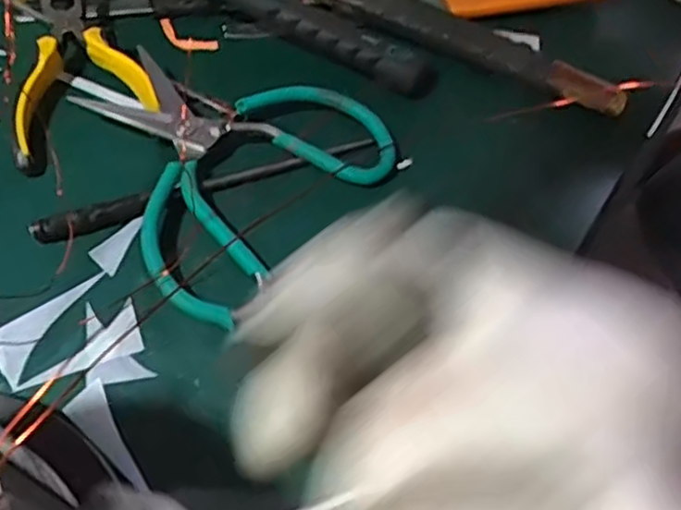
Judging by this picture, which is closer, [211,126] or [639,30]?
[211,126]

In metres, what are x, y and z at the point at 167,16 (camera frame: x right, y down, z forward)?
(-0.118, -0.163, 0.480)

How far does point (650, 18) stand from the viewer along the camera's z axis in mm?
511

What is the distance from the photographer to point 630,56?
51.9 centimetres

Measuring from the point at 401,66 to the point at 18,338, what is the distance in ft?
0.891

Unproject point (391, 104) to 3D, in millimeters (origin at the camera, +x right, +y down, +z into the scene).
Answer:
(32, -94, 442)

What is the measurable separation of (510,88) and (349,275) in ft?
1.156

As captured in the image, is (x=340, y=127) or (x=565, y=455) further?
(x=340, y=127)

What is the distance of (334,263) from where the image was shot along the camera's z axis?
136 millimetres

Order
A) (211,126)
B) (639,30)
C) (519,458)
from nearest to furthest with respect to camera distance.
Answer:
(519,458)
(211,126)
(639,30)

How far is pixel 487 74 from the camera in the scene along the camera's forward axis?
45.4 cm

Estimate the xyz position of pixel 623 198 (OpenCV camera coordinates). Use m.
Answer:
(0.425, -0.086, 1.058)

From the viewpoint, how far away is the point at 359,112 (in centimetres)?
42.6

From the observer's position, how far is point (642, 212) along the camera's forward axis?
105.5 centimetres

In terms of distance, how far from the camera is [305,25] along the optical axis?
442 millimetres

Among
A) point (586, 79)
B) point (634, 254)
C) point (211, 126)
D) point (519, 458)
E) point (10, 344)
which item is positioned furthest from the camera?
point (634, 254)

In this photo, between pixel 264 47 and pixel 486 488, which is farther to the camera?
pixel 264 47

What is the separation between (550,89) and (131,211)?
10.53 inches

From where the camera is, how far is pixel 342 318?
5.34 inches

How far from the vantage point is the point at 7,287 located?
0.372 metres

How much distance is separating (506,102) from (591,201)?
3.27 inches
